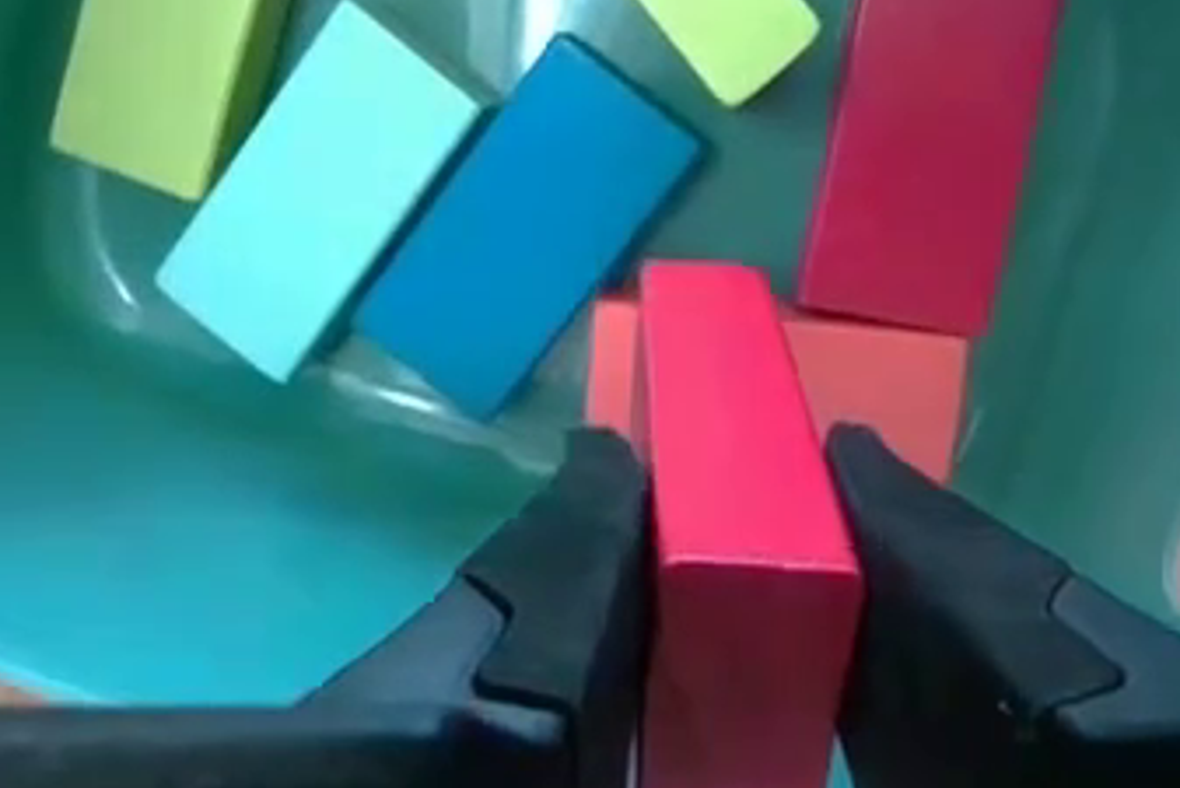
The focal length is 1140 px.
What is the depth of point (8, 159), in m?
0.198
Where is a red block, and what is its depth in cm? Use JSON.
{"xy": [733, 551], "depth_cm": 8.1}
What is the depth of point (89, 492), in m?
0.180
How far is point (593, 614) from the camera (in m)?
0.069
